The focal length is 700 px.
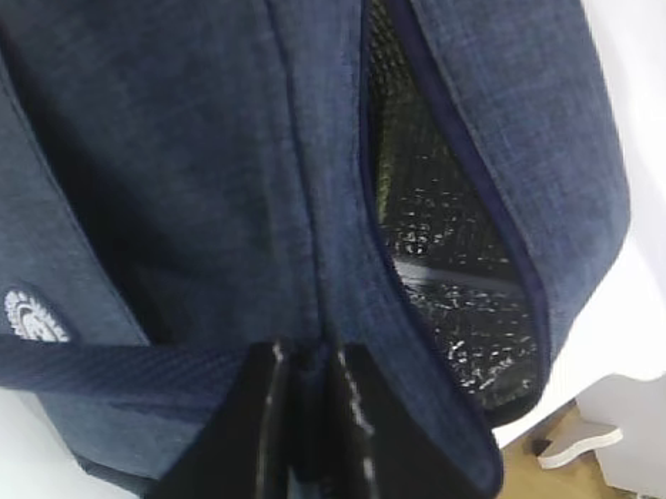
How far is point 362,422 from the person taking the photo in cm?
9.1

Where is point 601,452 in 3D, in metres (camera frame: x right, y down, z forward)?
(0.419, 0.317, 1.153)

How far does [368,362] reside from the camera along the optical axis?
0.108m

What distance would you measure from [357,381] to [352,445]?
16 millimetres

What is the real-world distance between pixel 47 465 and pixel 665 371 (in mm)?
396

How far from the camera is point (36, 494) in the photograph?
0.268 meters

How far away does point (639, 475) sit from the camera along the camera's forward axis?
1106mm

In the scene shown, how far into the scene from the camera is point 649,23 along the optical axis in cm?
48.9

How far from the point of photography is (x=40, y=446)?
10.60 inches

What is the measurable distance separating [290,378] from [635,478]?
3.797ft

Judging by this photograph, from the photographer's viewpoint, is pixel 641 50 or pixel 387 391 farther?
pixel 641 50

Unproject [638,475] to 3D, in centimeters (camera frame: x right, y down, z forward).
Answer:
(45.6, 33.7, 110.8)

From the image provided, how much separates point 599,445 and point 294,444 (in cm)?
110.4

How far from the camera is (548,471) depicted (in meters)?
1.145

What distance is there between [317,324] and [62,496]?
0.205m

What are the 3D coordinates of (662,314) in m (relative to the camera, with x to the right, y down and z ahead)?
(0.221, 0.043, 0.492)

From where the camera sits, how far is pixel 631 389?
1050mm

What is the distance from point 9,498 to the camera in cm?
26.3

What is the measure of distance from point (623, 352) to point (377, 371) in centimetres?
40.4
